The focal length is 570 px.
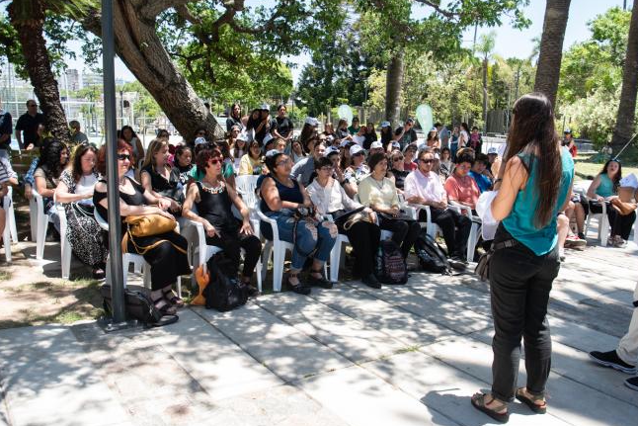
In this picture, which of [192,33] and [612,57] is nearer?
[192,33]

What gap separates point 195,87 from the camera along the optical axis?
45.4 ft

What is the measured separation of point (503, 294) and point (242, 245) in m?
2.77

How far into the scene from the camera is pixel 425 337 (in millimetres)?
4360

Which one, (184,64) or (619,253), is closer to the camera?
(619,253)

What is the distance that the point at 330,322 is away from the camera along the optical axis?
15.1 ft

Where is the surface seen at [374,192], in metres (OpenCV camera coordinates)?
(0.62, -0.23, 6.32)

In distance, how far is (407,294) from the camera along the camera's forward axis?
5.47 m

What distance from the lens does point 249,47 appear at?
12.2m

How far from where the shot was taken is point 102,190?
15.9 ft

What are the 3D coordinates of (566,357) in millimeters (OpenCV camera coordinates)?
(1790, 1043, 4053)

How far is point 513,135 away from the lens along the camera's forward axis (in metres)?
2.90

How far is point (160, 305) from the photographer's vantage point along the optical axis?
4.54 metres

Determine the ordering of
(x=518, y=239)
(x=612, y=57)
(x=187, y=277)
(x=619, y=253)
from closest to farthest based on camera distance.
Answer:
1. (x=518, y=239)
2. (x=187, y=277)
3. (x=619, y=253)
4. (x=612, y=57)

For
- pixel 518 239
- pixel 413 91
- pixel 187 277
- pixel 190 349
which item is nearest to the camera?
pixel 518 239

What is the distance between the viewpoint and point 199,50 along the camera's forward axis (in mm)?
12530

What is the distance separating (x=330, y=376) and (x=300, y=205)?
7.79ft

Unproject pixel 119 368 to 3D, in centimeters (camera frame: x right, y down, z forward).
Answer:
(-128, 99, 368)

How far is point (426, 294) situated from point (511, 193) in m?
2.81

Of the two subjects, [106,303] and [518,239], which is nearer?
[518,239]

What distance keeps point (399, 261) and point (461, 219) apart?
1.37 meters

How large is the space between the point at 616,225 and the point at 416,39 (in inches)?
171

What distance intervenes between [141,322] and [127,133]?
5580 millimetres
